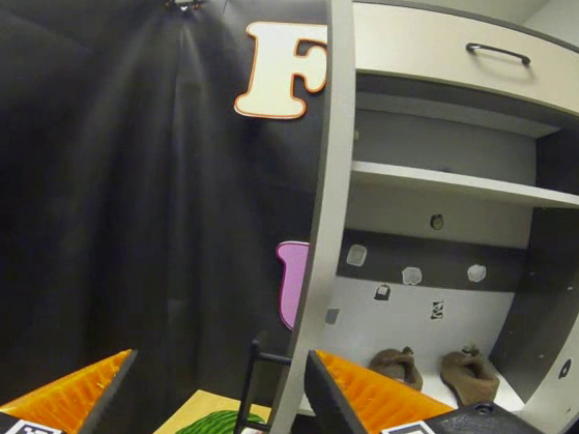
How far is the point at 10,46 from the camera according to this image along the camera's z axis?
27.7 cm

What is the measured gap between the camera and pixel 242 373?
2.826ft

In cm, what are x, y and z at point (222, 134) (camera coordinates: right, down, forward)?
(-16.7, -24.1, 80.8)

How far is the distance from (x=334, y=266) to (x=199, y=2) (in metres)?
1.000

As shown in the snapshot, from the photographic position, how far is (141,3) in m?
0.553

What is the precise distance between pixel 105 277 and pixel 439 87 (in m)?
0.714

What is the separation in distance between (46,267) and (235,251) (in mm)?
479

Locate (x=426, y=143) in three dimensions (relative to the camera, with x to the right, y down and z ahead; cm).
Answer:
(30.3, -17.5, 66.4)

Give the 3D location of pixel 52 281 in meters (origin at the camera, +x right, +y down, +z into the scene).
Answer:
(-0.387, 0.127, 0.438)

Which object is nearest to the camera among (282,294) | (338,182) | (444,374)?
(338,182)

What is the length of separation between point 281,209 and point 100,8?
65.6 centimetres

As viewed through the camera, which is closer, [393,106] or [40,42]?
[40,42]

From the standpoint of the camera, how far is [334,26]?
0.646 ft

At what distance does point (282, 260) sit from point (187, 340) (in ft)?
1.278

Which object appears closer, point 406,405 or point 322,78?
point 406,405

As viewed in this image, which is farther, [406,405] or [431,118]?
[431,118]

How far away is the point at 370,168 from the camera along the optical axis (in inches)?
17.56

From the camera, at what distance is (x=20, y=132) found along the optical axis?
342mm

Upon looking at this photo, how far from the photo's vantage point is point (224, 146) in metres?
0.811

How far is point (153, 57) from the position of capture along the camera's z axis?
25.75 inches

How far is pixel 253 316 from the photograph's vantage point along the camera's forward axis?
2.764ft

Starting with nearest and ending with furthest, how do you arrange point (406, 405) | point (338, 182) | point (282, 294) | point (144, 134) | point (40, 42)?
1. point (406, 405)
2. point (338, 182)
3. point (40, 42)
4. point (144, 134)
5. point (282, 294)

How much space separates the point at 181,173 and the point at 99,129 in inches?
11.66
